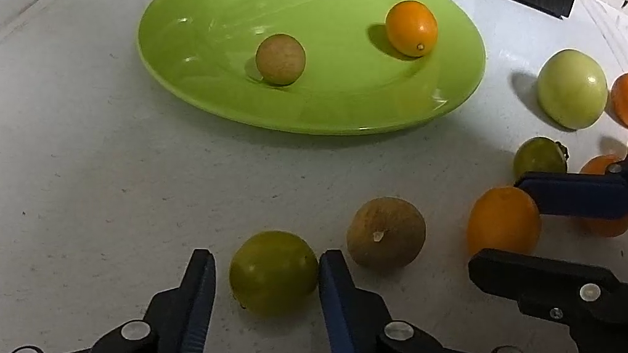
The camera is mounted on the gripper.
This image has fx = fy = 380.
Which side of the image, left or right, is farther from the green plate at pixel (203, 28)? right
In a Ken Burns effect going from the small tan fruit at pixel (278, 61) to the brown fruit at pixel (385, 236), does the view drift right or left? right
In a 1x2 grid whose cells are indexed by increasing x, which cell contains the green plate at pixel (203, 28), column 1 or column 0? column 0
Reading the photo row by row from the top, which of the small tan fruit at pixel (278, 61) or the brown fruit at pixel (385, 236) would you reach first? the small tan fruit
Does the small tan fruit at pixel (278, 61) fall short of being as close to the camera as the brown fruit at pixel (385, 236)? yes
